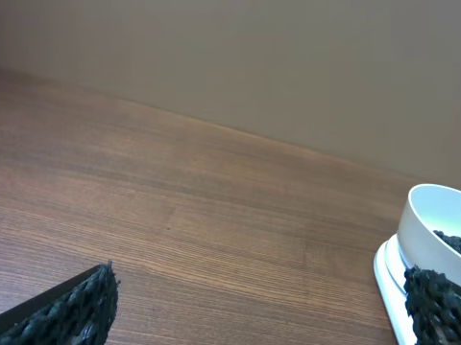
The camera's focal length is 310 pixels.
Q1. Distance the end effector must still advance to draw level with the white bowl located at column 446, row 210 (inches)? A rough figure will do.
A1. To be level with the white bowl located at column 446, row 210, the gripper must still advance 10 in.

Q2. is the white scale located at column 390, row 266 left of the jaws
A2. No

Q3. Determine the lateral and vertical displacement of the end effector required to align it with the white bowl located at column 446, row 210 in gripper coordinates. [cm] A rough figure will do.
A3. In the gripper's own frame, pointing the fingers straight at the white bowl located at column 446, row 210 calls for a shift of 22 cm to the right and 14 cm down.

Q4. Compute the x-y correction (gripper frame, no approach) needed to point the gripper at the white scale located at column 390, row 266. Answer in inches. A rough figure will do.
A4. To line the gripper up with the white scale located at column 390, row 266 in its own frame, it should move 5 in to the right and 7 in down.

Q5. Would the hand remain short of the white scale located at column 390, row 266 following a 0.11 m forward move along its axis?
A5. Yes

